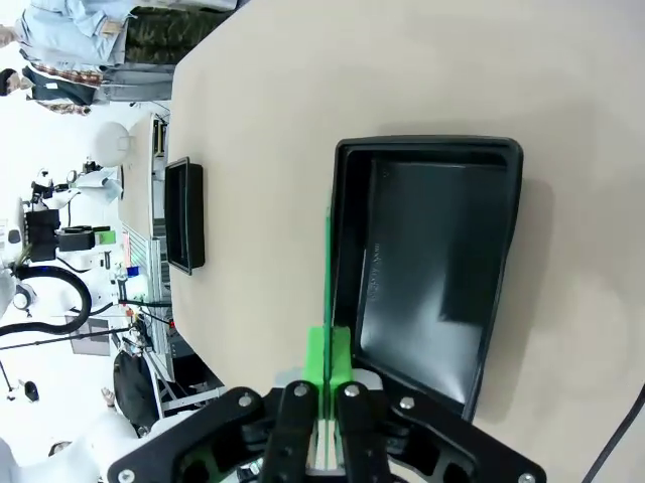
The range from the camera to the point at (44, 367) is 224.0 cm.
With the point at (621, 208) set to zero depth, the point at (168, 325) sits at 161.0 cm.
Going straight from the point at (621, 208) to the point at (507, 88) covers 9.7 cm.
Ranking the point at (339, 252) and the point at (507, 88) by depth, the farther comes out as the point at (339, 252).
